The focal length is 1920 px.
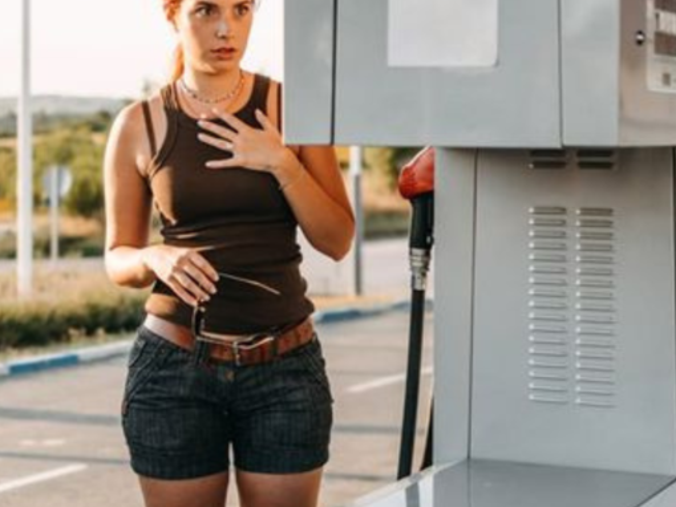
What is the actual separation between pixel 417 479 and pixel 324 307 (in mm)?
20124

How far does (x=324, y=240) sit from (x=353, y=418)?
9.12 m

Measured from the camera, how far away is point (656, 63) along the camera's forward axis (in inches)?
112

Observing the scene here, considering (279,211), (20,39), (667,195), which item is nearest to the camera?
(667,195)

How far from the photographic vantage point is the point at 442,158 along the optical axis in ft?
11.2

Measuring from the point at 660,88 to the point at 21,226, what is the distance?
17999mm

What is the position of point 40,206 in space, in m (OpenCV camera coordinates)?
(-4.47, -0.71, 28.71)

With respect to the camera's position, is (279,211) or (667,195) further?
(279,211)

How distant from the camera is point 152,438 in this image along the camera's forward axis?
151 inches

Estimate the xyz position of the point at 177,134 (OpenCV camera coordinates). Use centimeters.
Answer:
(-33, -24, 389)

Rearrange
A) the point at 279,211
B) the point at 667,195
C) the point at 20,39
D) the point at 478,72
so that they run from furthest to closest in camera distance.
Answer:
the point at 20,39
the point at 279,211
the point at 667,195
the point at 478,72

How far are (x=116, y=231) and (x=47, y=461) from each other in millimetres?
7283

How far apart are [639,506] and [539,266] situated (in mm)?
520

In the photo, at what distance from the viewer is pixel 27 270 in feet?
66.9

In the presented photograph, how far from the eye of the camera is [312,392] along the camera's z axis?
153 inches

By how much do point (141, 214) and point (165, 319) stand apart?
278mm

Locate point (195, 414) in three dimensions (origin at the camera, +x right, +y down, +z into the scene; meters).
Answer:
(-0.28, 0.32, 3.82)

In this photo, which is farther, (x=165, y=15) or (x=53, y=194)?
(x=53, y=194)

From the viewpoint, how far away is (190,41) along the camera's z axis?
392 cm

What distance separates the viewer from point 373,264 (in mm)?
33874

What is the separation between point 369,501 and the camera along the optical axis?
284 centimetres

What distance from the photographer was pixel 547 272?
11.0 ft
